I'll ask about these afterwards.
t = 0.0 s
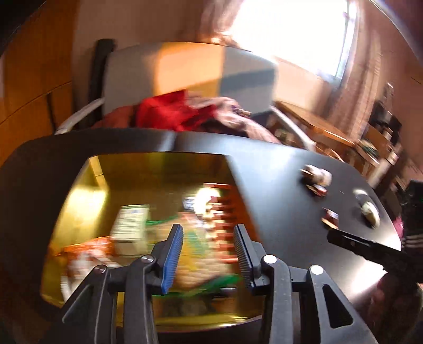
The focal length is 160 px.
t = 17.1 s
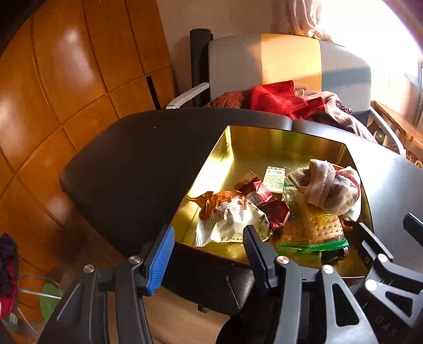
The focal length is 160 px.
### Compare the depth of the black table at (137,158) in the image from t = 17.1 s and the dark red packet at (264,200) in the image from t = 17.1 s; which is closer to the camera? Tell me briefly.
Going with the dark red packet.

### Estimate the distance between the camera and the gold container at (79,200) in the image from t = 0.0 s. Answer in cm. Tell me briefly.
About 21.0cm from the camera.

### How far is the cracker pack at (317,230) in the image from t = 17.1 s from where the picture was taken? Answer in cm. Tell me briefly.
About 15.3cm from the camera.

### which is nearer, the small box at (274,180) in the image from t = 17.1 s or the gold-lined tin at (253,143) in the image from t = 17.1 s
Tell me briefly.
The small box is closest.

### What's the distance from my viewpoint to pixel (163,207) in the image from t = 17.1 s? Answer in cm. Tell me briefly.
Depth: 29.1cm.

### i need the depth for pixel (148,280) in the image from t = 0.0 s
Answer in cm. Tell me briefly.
Maybe 6.4cm.

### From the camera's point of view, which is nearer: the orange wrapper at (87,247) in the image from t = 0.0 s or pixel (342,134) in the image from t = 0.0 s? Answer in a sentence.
That's the orange wrapper at (87,247) in the image from t = 0.0 s.

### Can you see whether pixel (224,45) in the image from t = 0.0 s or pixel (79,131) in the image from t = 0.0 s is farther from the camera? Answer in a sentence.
Pixel (224,45) in the image from t = 0.0 s sits farther back.

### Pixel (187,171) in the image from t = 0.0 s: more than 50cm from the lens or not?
no

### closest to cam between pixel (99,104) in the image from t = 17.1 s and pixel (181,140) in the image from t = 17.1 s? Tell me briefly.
Pixel (181,140) in the image from t = 17.1 s sits closer.

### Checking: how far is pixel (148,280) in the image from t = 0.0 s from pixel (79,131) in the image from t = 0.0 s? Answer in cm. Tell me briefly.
62.6cm or so.

